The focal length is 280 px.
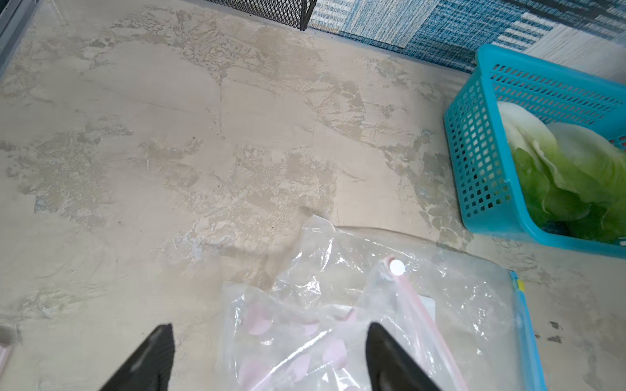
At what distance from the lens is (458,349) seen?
38.0cm

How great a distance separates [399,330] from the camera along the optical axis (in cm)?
35.6

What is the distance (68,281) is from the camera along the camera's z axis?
241mm

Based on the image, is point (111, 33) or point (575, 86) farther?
point (575, 86)

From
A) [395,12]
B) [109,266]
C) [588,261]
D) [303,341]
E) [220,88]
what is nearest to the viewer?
[109,266]

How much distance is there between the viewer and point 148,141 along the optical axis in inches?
12.08

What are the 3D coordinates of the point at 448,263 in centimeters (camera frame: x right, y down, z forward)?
(17.5, 8.3, 40.9)

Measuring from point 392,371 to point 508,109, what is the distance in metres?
0.456

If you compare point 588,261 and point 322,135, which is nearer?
point 322,135

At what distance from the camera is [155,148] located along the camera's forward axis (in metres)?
0.307

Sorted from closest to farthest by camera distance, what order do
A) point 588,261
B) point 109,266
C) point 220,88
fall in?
point 109,266, point 220,88, point 588,261

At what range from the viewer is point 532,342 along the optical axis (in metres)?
0.416

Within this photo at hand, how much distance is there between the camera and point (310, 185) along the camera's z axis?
37.1 cm

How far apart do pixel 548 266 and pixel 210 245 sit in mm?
496

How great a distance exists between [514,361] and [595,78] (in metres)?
0.411

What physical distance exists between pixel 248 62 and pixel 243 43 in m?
0.033

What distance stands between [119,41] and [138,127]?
129mm

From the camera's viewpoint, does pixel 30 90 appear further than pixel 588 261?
No

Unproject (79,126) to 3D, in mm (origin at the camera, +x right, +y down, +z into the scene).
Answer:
(-273, -76, 282)

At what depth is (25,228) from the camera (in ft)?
0.778

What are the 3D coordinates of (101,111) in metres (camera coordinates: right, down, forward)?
(-0.256, -0.095, 0.295)

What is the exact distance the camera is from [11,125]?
0.838 feet

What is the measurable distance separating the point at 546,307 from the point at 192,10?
0.652 meters
